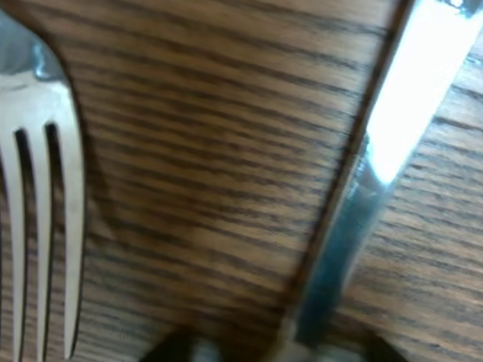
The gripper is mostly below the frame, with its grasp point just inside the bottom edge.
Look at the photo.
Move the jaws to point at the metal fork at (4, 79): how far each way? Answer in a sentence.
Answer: Move 53 mm left and 61 mm up to align with the metal fork at (4, 79).
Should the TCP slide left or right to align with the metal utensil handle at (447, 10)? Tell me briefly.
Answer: My answer: right.
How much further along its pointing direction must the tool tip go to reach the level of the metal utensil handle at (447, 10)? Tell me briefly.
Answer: 14 mm or so.
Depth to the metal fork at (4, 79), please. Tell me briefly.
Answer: 78 mm.
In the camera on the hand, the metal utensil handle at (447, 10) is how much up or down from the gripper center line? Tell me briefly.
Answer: 73 mm up.
